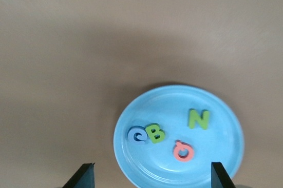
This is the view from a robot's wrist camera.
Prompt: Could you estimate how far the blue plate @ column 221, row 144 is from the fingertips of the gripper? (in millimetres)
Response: 182mm.

